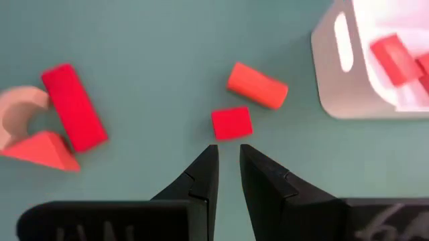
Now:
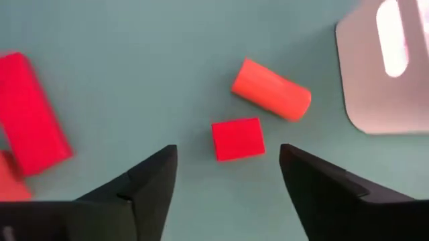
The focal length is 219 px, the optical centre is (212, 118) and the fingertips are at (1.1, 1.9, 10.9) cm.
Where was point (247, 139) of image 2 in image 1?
[238, 123]
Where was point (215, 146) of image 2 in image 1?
[214, 129]
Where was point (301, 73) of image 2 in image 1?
[283, 72]
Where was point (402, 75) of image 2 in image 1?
[351, 70]
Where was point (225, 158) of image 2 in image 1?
[222, 138]
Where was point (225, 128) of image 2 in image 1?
[222, 116]
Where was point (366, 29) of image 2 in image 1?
[329, 37]
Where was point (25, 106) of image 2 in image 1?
[74, 103]
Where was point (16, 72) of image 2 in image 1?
[67, 78]
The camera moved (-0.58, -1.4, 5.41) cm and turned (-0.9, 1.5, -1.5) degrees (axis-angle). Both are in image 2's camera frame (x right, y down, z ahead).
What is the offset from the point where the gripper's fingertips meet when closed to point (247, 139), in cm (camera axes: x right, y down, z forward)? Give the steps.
Same point in image 1: (238, 123)
Lens distortion: small
Without the rotation = (238, 123) rotated by (0.9, -1.5, 1.5) degrees = (232, 120)
Parallax in y = 120 − 139 = -19 px
Pixels from centre = 120 − 118 = 2 px
Depth = (focal length × move down − pixels from centre × move ahead) / parallax = (219 × (-1.4) − 2 × 5.41) / (-19) = (-306.6 − 10.82) / (-19) = -317.42 / (-19) = 16.7 cm
Right of the camera = (x − centre x) × depth / focal length = (247 − 212) × 16.7 / 219 = 2.7 cm
Down from the camera = (y − centre y) × depth / focal length = (139 − 118) × 16.7 / 219 = 1.6 cm
From the fingertips = (right, down, depth) − fingertips = (2.7, 1.6, 16.7) − (1.1, 1.9, 10.9) = (1.6, -0.3, 5.8) cm
Between the fingers? no
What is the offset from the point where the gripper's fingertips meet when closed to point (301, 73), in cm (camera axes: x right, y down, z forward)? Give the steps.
Same point in image 1: (283, 72)
Lens distortion: small
Without the rotation = (283, 72) rotated by (0.9, -1.5, 1.5) degrees = (278, 71)
Parallax in x = 278 − 301 = -23 px
Pixels from centre = 278 − 212 = 66 px
Depth = (focal length × move right − pixels from centre × move ahead) / parallax = (219 × (-0.58) − 66 × 5.41) / (-23) = (-127.02 − 357.06) / (-23) = -484.08 / (-23) = 21.0 cm
Right of the camera ≈ 8.7 cm
Down from the camera ≈ -4.3 cm
From the fingertips = (right, down, depth) − fingertips = (8.7, -4.3, 21.0) − (1.1, 1.9, 10.9) = (7.6, -6.2, 10.1) cm
Between the fingers? no
